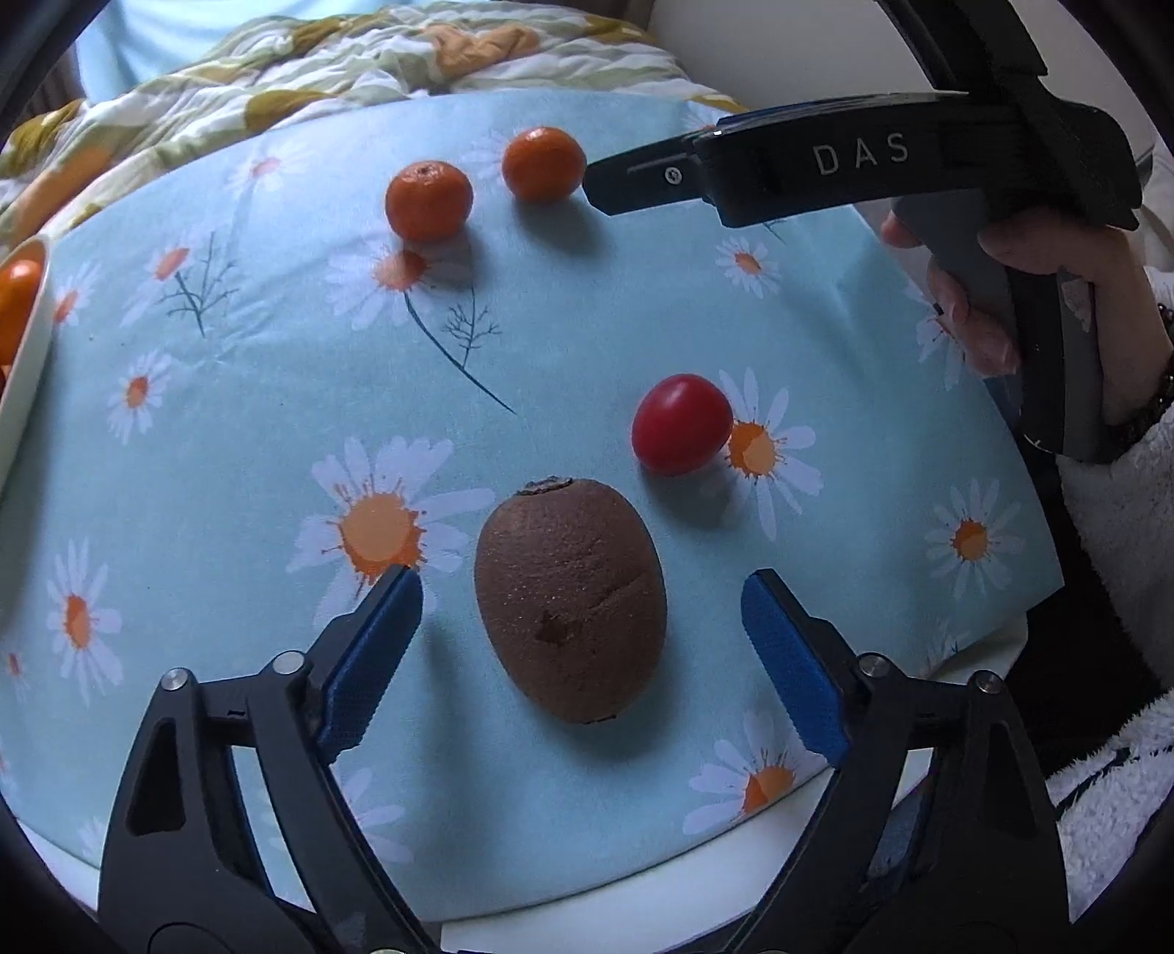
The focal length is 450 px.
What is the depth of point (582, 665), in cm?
9.7
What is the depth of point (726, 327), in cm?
18.5
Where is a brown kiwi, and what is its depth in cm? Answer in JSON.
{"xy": [571, 599], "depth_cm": 9.9}
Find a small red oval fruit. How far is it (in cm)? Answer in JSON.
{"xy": [681, 424], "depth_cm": 13.6}
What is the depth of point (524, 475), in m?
0.144
